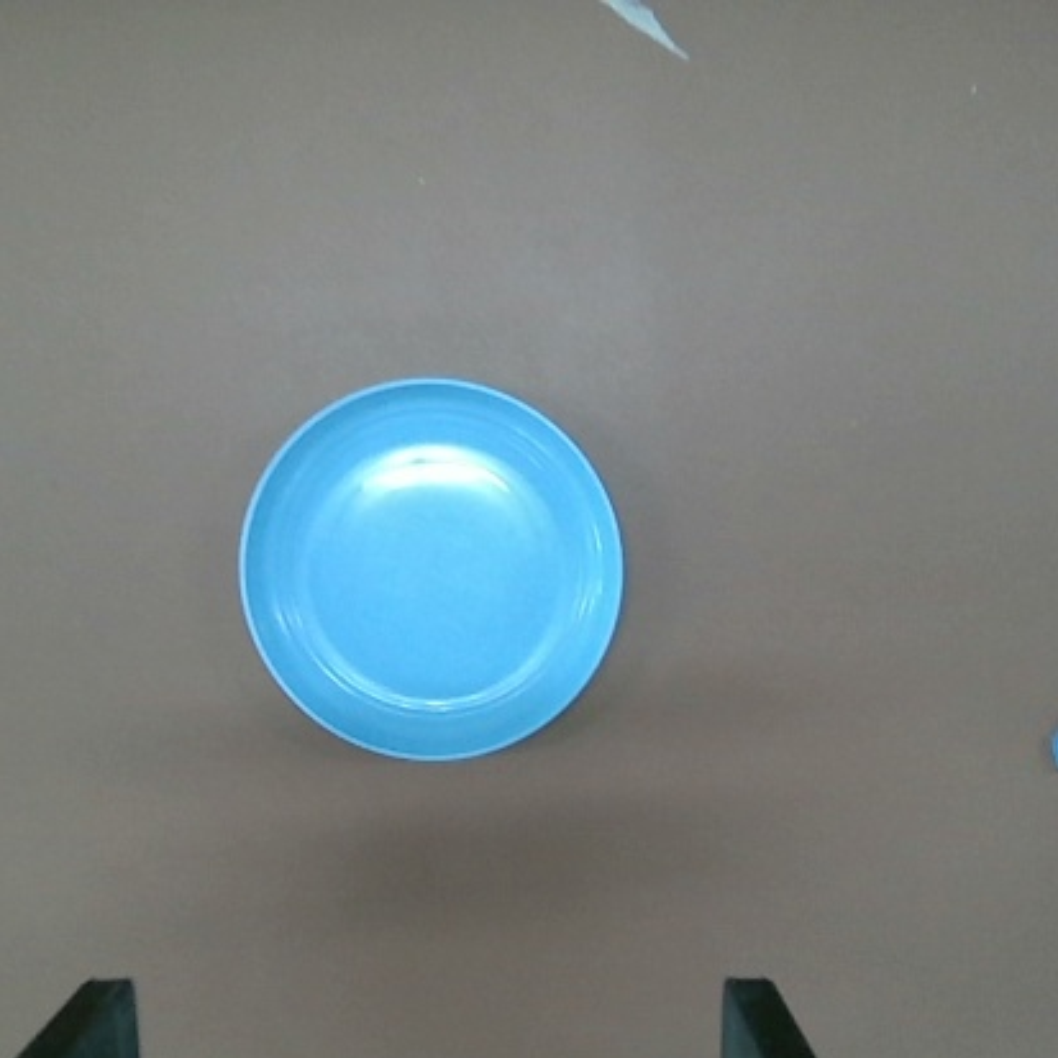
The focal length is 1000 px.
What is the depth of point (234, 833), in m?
0.554
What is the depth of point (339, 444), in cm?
52.0
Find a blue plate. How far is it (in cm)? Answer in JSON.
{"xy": [431, 549], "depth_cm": 53.1}
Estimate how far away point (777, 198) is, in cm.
51.3
